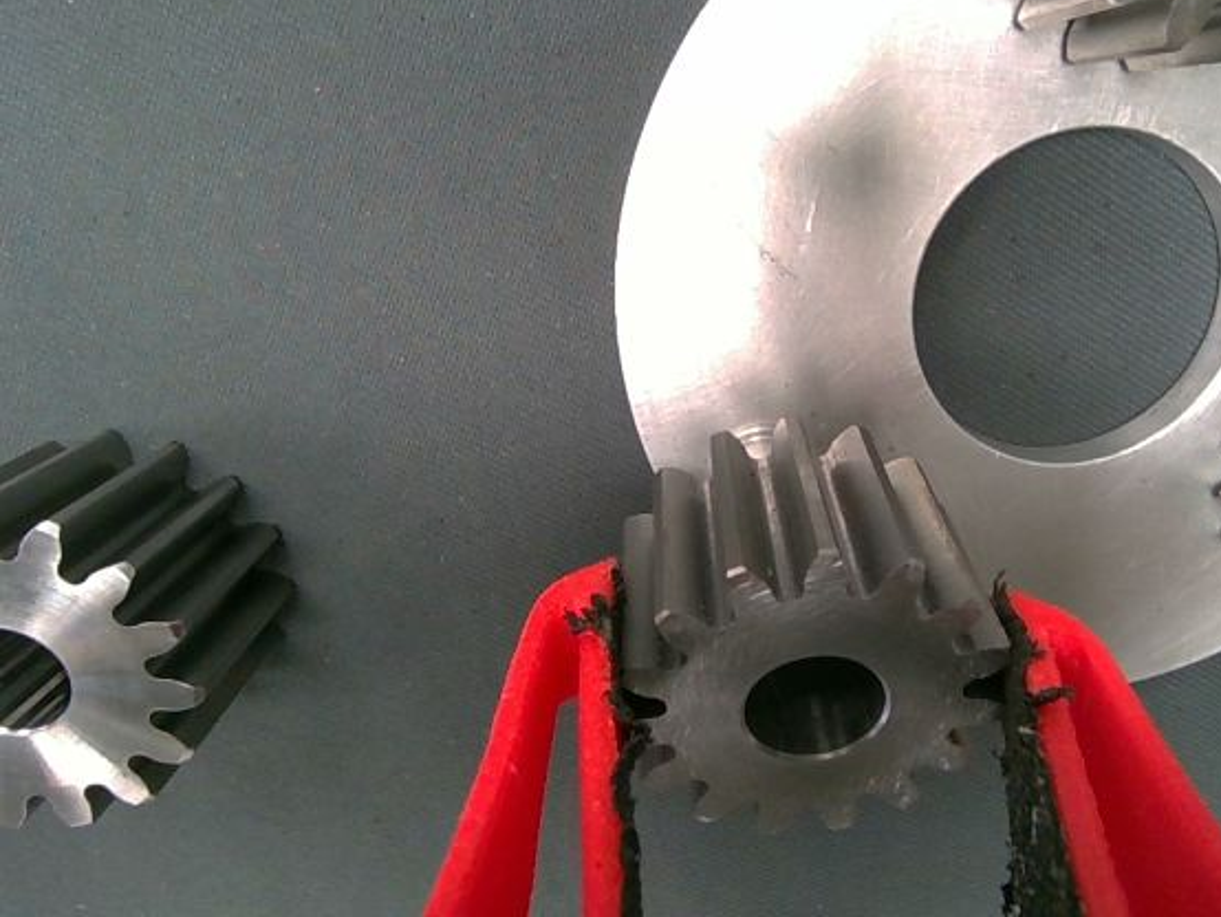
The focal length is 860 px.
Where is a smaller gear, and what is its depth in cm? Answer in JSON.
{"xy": [814, 710], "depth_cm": 9.3}
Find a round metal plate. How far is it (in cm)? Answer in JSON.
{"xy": [750, 256], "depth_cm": 12.6}
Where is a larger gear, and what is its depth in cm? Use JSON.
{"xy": [91, 631], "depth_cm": 11.3}
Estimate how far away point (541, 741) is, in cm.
7.8
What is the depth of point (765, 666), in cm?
8.5
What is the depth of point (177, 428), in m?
0.137
